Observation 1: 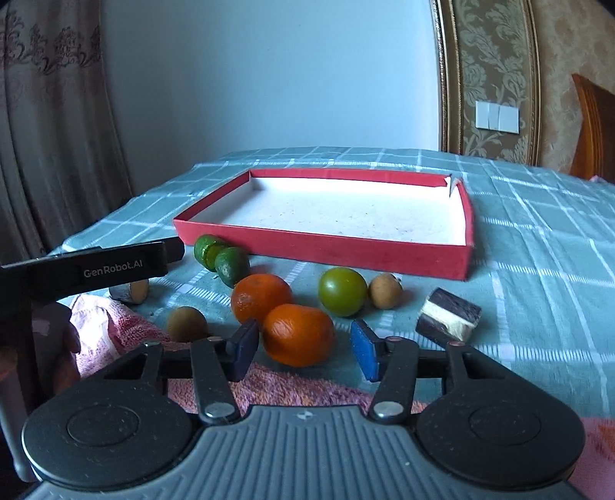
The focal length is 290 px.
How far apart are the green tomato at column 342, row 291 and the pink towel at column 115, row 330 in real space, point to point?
About 6.6in
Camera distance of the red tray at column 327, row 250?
About 9.8in
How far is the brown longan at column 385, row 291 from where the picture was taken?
About 7.7in
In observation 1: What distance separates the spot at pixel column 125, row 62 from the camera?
About 31.0in
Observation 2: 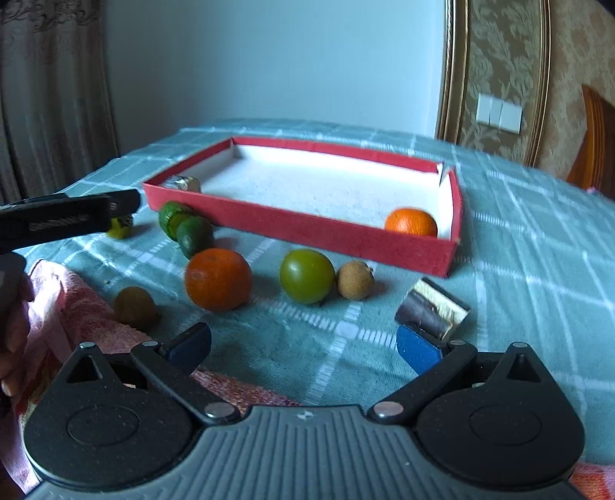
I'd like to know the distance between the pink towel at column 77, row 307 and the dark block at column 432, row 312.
About 8.9in
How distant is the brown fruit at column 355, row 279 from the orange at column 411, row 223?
About 2.7in
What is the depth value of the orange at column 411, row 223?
About 8.0in
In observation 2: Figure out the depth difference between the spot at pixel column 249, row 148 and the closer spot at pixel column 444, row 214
About 4.8in
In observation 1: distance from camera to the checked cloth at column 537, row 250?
About 9.5in
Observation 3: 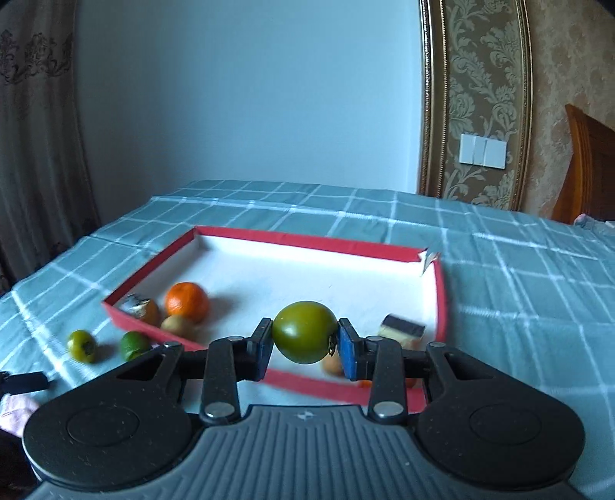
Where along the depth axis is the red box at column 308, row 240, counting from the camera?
About 13.9in
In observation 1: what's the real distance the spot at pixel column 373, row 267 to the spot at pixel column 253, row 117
About 33.4in
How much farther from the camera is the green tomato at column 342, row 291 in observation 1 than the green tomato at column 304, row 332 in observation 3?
2.5in
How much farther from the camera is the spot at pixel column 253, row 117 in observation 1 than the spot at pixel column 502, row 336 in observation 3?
26.3in
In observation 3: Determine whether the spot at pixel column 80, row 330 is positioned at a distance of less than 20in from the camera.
Yes
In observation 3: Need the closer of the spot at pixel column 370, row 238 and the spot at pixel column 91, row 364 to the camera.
The spot at pixel column 91, row 364
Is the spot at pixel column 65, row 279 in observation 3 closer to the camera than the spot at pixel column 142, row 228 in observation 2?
No
